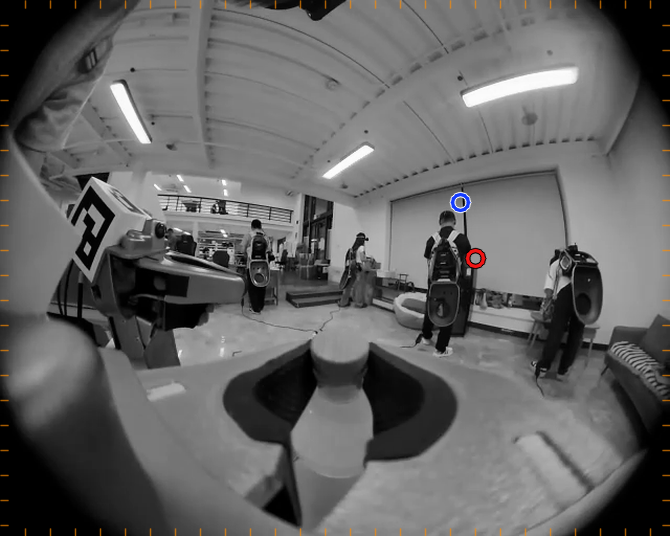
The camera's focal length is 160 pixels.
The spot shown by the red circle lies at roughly 8.0ft from the camera.
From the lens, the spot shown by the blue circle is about 8.8ft away.
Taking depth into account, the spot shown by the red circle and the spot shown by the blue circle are 3.9ft apart.
